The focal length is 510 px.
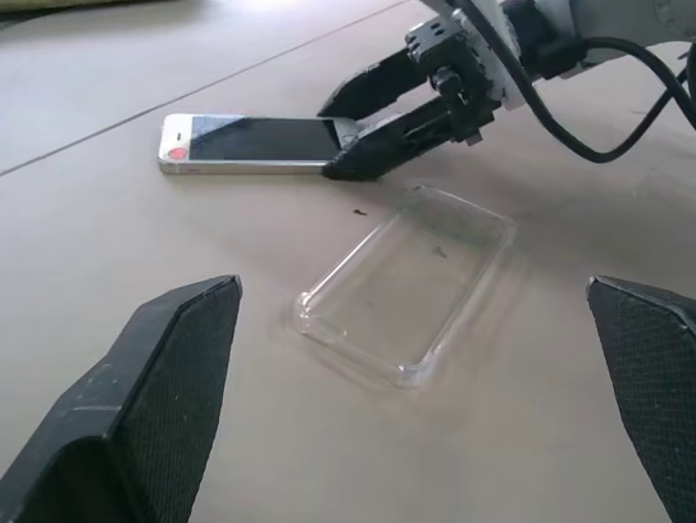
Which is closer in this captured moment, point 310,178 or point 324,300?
point 324,300

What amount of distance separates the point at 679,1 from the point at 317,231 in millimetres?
209

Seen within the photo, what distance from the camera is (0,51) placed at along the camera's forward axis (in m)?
0.360

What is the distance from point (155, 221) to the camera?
0.245 metres

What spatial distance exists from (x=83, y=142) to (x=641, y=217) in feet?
1.058

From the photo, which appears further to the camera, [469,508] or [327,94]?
[327,94]

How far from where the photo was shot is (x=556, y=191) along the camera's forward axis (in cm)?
29.9

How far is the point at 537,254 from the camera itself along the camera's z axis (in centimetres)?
25.5

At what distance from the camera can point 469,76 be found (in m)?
0.255

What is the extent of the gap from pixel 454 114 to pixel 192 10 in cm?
31.0

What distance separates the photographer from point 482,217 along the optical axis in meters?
0.274

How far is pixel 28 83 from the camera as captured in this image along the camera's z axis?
0.333m

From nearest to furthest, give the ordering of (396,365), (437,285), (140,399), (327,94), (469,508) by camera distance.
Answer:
(140,399) → (469,508) → (396,365) → (437,285) → (327,94)

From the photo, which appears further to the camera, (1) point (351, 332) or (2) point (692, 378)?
(1) point (351, 332)

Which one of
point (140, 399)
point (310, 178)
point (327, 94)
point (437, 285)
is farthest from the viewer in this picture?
point (327, 94)

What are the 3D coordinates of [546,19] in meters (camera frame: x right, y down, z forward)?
(0.106, -0.130, 0.267)

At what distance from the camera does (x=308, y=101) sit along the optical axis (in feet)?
1.135

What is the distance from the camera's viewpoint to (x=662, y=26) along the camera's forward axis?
251 millimetres

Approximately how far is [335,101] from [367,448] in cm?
22.9

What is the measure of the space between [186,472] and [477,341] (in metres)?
0.155

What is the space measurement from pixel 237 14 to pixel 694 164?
0.392m

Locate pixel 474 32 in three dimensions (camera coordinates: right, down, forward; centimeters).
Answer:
(6.1, -11.0, 24.2)

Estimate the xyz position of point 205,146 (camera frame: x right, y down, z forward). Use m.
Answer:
(-0.080, -0.065, 0.290)
